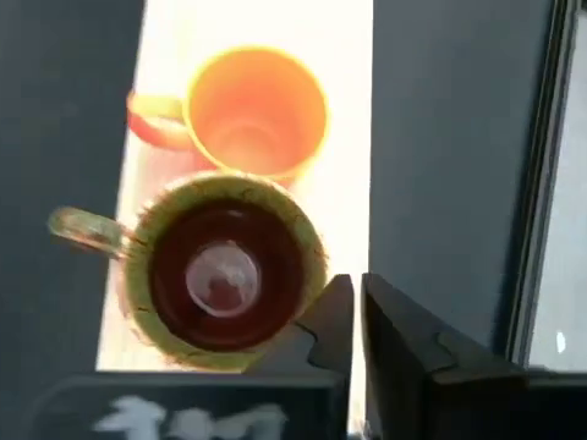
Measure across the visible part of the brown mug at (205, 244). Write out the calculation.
True span ≈ 9.1 cm
Edges: (124, 311), (278, 185)
Apparent span = sqrt((278 - 124)^2 + (311 - 185)^2) = 199 px
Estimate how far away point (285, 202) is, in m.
0.20
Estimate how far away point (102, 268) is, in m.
0.31
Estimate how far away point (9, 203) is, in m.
0.30
